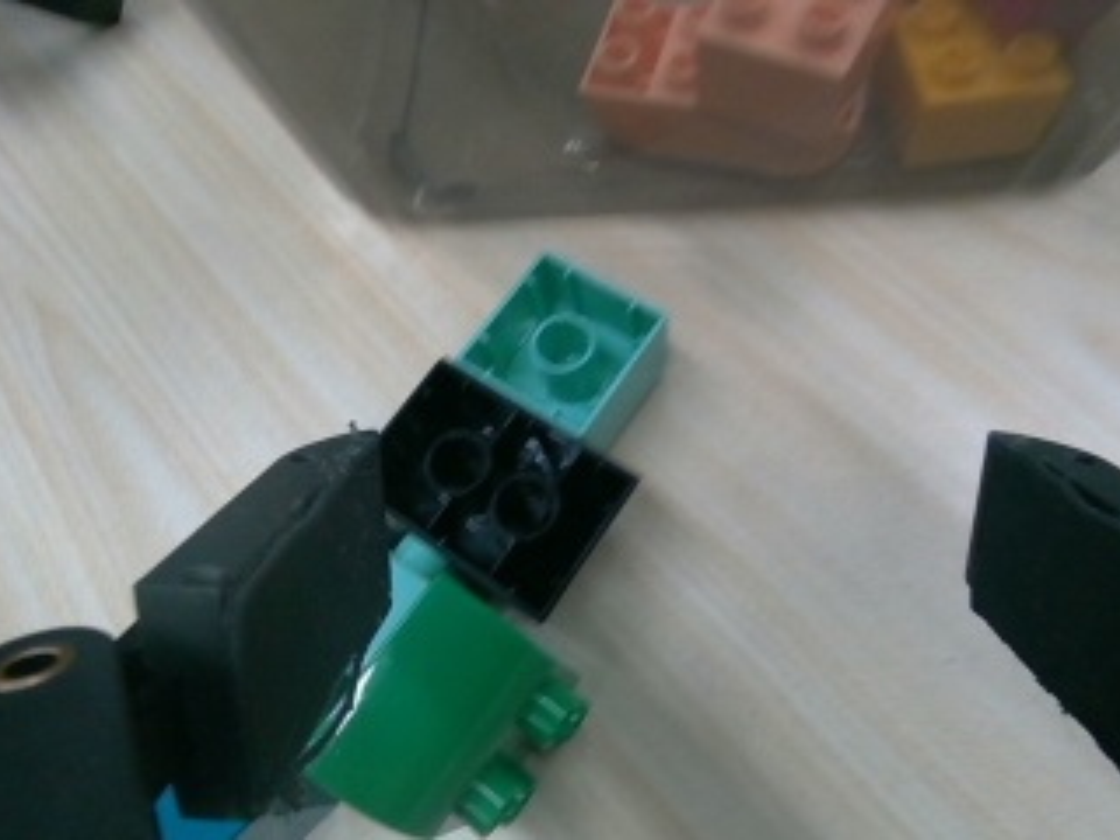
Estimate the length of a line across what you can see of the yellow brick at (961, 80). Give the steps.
Real size: about 3.3 cm
Edges: (896, 85), (1067, 74)
Size in pixels = sqrt((1067 - 896)^2 + (85 - 74)^2) = 171 px
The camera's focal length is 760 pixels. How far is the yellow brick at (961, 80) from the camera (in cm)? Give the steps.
Distance = focal length * real size / size in pixels = 760 * 3.3 / 171 = 14.7 cm
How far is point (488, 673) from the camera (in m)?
0.112
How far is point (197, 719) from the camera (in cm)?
6.2
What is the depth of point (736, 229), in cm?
18.8
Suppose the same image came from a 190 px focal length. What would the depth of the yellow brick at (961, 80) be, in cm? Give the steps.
Distance = focal length * real size / size in pixels = 190 * 3.3 / 171 = 3.7 cm
